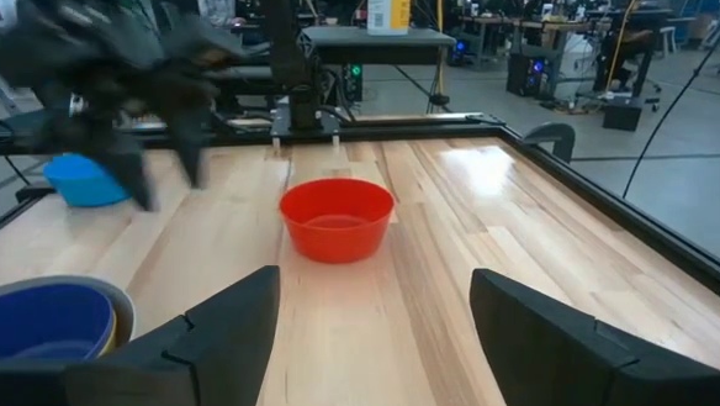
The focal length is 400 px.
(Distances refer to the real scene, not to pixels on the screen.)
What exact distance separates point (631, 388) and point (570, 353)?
17 millimetres

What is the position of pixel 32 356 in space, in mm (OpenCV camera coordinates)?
(-230, 107, 267)

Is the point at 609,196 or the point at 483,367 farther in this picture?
the point at 609,196

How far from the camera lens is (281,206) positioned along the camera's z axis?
41.1 cm

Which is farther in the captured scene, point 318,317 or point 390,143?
point 390,143

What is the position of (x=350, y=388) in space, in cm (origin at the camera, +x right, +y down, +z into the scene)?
(-0.6, 12.6, 26.8)

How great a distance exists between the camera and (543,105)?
3.895m

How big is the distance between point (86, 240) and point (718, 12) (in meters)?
5.869

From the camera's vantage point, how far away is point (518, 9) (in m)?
4.095

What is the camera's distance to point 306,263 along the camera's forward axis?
0.398m

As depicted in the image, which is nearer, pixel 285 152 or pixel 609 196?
pixel 609 196

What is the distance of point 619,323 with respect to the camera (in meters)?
0.326

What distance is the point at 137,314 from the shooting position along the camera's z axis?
32.9 centimetres

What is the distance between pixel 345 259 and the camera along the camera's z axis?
1.296ft

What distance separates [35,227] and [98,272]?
155mm

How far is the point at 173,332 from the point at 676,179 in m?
3.281

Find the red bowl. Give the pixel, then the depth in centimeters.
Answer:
(338,217), 47.0 centimeters

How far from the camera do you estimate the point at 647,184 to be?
8.334ft
